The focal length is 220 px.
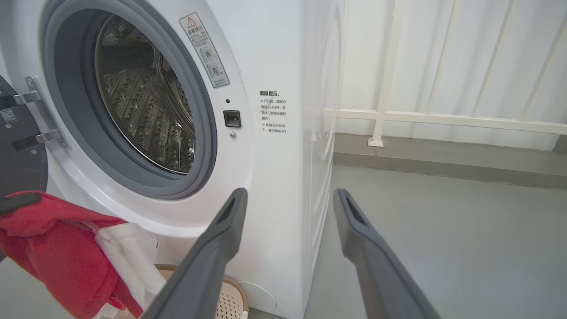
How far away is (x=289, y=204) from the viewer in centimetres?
28.5

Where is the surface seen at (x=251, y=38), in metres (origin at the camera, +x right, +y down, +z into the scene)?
(-0.027, -0.115, 0.204)

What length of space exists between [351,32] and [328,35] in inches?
29.33

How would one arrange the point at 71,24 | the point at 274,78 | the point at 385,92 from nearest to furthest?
the point at 274,78 → the point at 71,24 → the point at 385,92

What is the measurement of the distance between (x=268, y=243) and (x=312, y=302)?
0.265m

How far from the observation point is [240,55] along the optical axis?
0.214 metres

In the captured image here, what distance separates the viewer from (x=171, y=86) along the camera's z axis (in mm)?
661

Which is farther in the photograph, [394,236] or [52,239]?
[394,236]

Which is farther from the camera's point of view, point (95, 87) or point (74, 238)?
point (95, 87)

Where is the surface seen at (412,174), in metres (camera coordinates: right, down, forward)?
(0.570, 0.066, 0.919)

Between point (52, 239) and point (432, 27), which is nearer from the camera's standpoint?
point (52, 239)

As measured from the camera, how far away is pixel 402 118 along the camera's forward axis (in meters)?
0.946

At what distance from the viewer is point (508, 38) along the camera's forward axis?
2.505ft

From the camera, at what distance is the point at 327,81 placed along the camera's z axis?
0.347m

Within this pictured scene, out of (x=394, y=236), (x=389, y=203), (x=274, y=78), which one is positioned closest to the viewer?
(x=274, y=78)

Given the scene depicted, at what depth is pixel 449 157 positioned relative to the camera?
36.02 inches

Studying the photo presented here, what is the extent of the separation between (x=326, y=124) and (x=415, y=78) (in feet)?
2.546

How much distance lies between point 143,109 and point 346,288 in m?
0.697

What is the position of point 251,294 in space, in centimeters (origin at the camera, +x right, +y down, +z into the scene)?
(-5.5, 26.4, 42.1)

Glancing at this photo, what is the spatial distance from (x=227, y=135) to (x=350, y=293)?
18.46 inches

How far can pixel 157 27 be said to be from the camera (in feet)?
0.794

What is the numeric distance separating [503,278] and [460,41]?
84.1cm

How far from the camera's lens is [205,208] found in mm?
376
